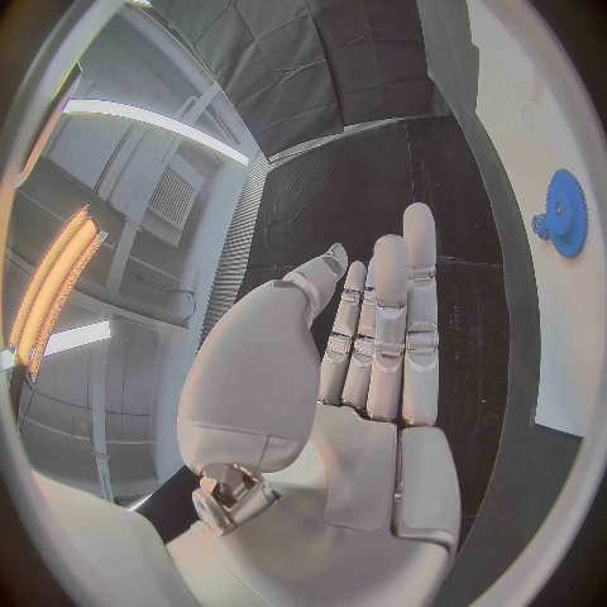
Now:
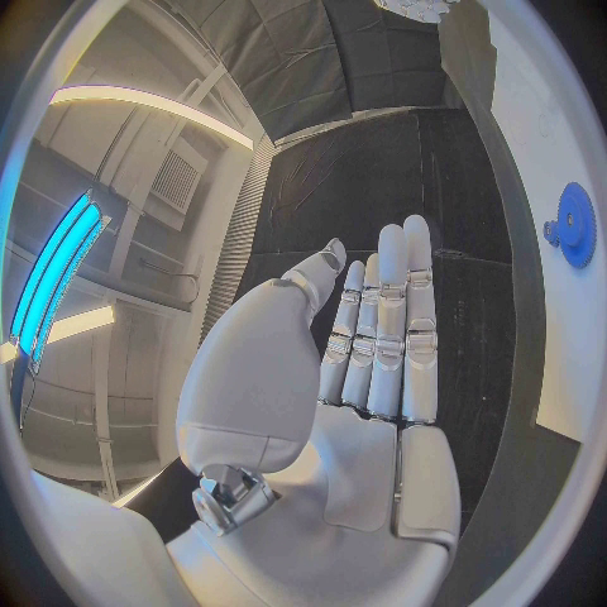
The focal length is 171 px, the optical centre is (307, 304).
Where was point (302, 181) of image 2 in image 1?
[296, 196]
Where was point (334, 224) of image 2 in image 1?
[328, 238]
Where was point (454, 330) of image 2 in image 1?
[450, 335]
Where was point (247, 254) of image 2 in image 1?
[243, 269]
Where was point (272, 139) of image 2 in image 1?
[266, 156]
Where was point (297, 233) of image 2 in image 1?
[292, 247]
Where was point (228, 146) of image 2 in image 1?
[224, 162]
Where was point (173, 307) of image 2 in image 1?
[170, 323]
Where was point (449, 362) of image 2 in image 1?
[446, 367]
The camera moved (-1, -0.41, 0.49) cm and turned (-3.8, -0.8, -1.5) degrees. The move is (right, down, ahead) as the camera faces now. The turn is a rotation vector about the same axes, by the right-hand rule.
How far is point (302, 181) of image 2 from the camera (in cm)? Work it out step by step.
In image 1: (296, 196)
Lens distortion: too large to triangulate
Estimated depth ≈ 93.9 cm
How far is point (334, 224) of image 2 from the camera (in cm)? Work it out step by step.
In image 1: (328, 238)
Lens distortion: too large to triangulate
Estimated depth ≈ 77.9 cm
